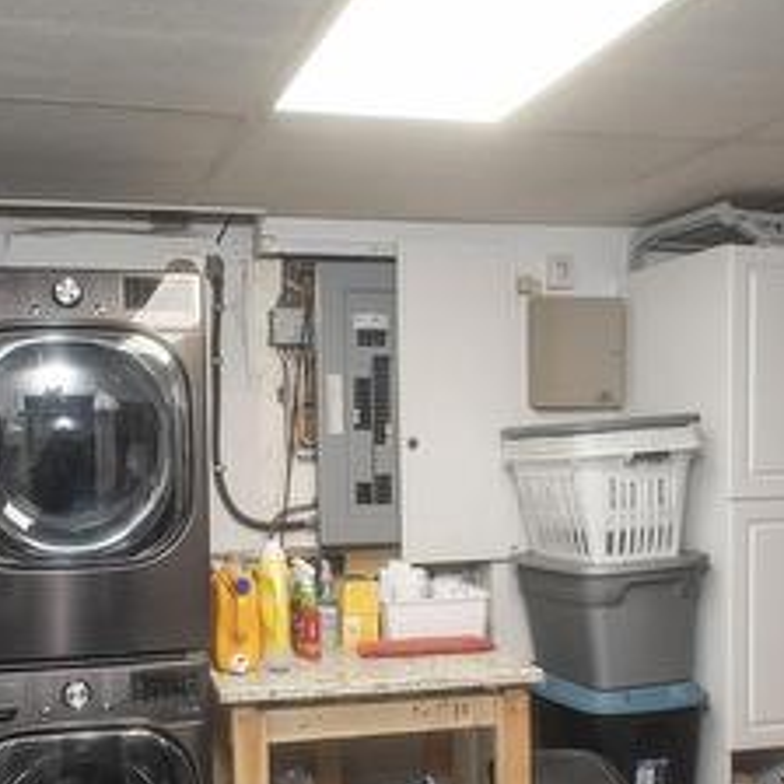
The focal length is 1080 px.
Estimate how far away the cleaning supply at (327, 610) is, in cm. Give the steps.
Edge pixels: (327, 556), (330, 653)
Actual size ≈ 29.1 cm
Size in the image = √((330 − 327)² + (653 − 556)²) = 97 px
Distance from the camera = focal length × actual size / size in the image = 1080 × 29.1 / 97 = 324.0 cm
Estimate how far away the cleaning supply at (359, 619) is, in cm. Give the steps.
Edge pixels: (359, 576), (358, 653)
Actual size ≈ 22.7 cm
Size in the image = √((359 − 358)² + (653 − 576)²) = 77 px
Distance from the camera = focal length × actual size / size in the image = 1080 × 22.7 / 77 = 318.4 cm
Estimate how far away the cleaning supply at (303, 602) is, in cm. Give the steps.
Edge pixels: (304, 557), (307, 659)
Actual size ≈ 29.8 cm
Size in the image = √((307 − 304)² + (659 − 557)²) = 102 px
Distance from the camera = focal length × actual size / size in the image = 1080 × 29.8 / 102 = 315.5 cm
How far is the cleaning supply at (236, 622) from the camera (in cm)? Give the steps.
Edge pixels: (235, 559), (237, 673)
Actual size ≈ 30.8 cm
Size in the image = √((237 − 235)² + (673 − 559)²) = 114 px
Distance from the camera = focal length × actual size / size in the image = 1080 × 30.8 / 114 = 291.8 cm
